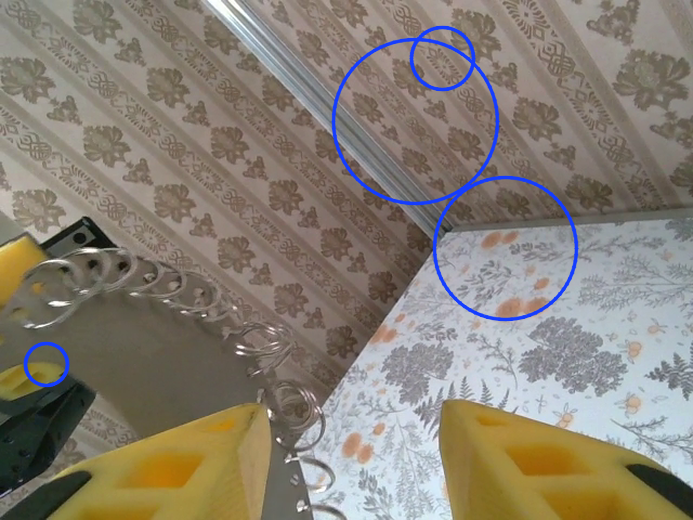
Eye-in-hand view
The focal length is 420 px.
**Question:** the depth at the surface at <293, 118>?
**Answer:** 80.2 cm.

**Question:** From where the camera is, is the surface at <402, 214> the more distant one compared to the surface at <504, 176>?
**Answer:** Yes.

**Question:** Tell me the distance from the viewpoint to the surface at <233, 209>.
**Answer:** 76.2 cm.

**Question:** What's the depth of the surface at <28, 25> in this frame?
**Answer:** 63.0 cm.

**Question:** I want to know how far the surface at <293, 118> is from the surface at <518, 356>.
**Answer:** 57.5 cm.

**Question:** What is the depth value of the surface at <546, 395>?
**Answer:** 45.1 cm.

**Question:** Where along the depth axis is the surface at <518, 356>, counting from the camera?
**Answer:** 51.4 cm.

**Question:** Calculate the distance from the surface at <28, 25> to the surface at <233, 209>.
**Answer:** 40.1 cm.

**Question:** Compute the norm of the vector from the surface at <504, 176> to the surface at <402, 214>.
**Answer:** 26.5 cm.

